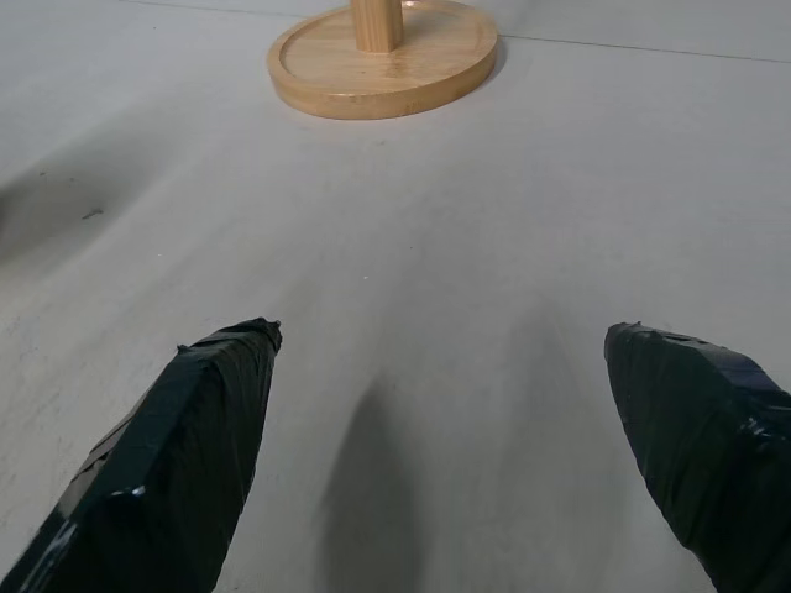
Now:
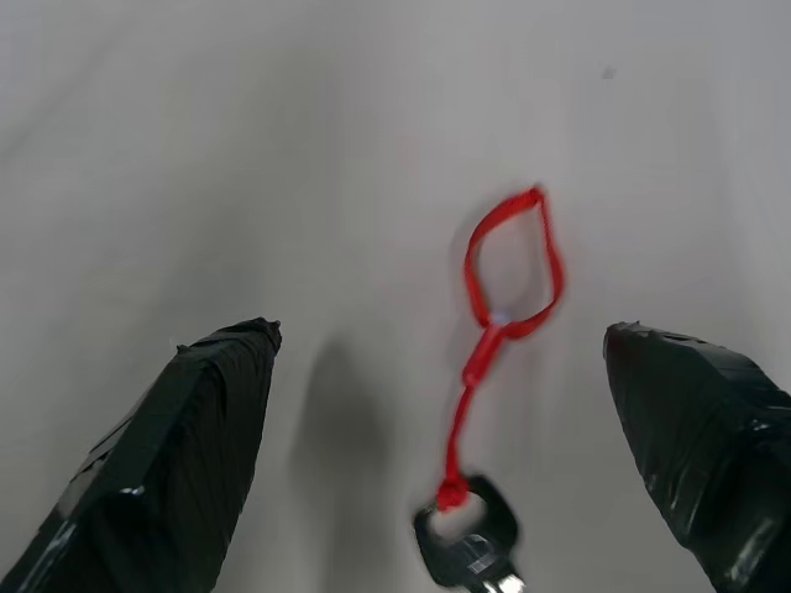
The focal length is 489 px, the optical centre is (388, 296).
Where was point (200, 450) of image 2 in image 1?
on the gripper
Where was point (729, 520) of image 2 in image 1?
on the gripper
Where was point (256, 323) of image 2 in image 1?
on the gripper
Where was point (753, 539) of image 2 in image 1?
on the gripper
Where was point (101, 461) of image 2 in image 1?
on the gripper
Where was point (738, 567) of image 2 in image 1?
on the gripper
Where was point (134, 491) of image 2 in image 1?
on the gripper
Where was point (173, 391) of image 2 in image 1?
on the gripper
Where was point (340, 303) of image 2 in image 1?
out of view
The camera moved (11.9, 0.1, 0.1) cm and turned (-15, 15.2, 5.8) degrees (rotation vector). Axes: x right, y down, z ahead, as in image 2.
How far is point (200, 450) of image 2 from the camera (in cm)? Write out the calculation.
In image 1: it moves with the camera, so can't triangulate
Depth by eye: about 6.5 cm
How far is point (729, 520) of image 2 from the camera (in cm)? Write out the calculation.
In image 1: it moves with the camera, so can't triangulate
Depth by eye: about 6.3 cm
